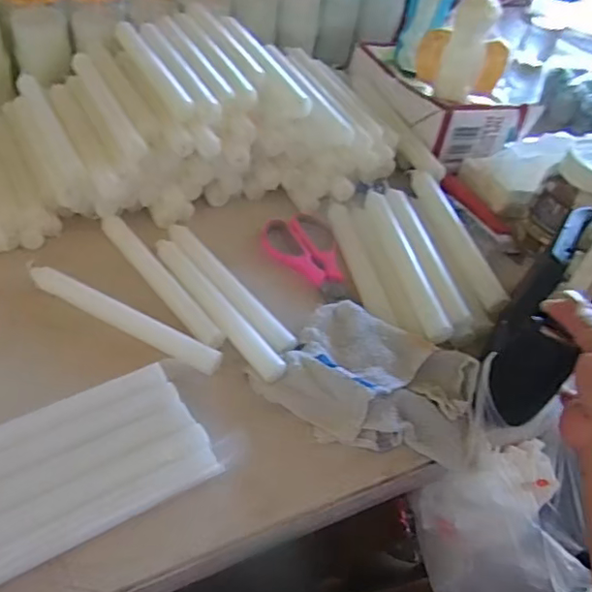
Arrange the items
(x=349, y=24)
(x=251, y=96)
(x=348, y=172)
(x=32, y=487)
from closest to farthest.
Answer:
(x=32, y=487) < (x=251, y=96) < (x=348, y=172) < (x=349, y=24)

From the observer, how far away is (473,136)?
0.71 metres

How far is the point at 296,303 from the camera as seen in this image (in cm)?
52.1

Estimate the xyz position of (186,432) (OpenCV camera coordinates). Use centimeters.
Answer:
(-8.4, 10.4, 39.3)

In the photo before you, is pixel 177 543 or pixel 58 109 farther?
pixel 58 109

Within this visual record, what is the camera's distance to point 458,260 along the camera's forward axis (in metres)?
0.58

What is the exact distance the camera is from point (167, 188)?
0.59 m

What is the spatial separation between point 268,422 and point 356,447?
72mm

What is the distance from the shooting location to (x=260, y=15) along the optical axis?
2.667 feet

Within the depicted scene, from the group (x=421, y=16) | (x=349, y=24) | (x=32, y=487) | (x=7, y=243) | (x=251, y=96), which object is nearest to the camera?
(x=32, y=487)

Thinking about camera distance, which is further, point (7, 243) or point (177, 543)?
point (7, 243)

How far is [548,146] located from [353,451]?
15.85 inches

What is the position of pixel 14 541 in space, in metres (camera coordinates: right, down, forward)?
(-0.189, 0.164, 0.324)

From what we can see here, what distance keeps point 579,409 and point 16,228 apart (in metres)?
0.51

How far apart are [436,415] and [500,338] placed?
0.10 metres

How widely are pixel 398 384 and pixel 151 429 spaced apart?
0.675ft

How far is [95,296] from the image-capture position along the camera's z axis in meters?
0.49

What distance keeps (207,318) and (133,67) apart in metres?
0.32

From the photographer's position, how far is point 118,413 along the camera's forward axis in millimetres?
396

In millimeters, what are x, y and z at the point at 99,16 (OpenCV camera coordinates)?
(-245, -335, 710)

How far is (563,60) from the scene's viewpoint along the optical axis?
3.386 feet

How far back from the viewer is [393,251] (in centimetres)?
57.4

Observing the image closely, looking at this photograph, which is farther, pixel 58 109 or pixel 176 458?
pixel 58 109
